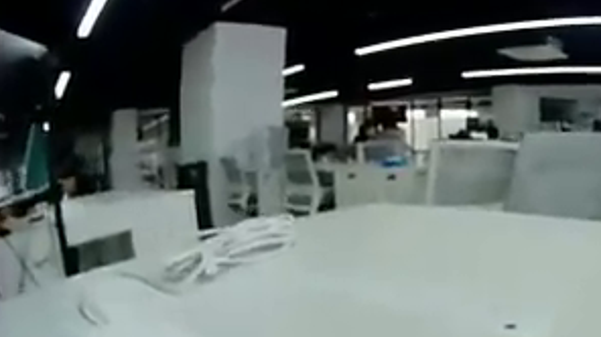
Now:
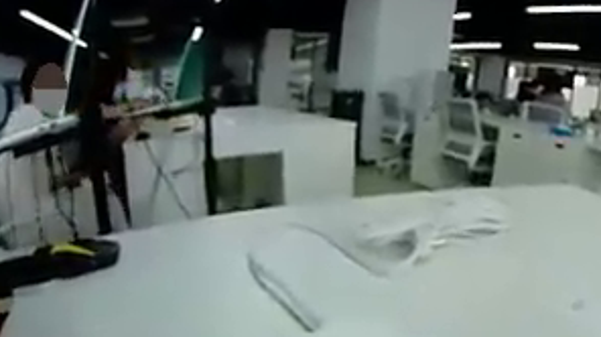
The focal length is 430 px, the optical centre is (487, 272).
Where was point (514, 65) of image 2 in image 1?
[353, 111]
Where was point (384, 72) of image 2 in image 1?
[222, 136]
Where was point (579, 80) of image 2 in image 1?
[418, 113]
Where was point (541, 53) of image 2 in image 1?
[376, 94]
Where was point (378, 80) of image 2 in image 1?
[218, 146]
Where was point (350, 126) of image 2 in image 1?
[189, 194]
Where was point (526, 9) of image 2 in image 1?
[355, 51]
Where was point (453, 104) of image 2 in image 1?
[289, 157]
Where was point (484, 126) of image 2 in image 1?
[319, 173]
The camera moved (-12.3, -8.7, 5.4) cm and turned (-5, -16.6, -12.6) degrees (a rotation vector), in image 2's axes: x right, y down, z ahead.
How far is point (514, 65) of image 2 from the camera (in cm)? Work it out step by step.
In image 1: (353, 111)
Lens distortion: too large to triangulate
Estimated depth ~ 482.2 cm
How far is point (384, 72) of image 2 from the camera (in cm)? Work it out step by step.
In image 1: (222, 136)
Lens distortion: too large to triangulate
Estimated depth ~ 413.7 cm
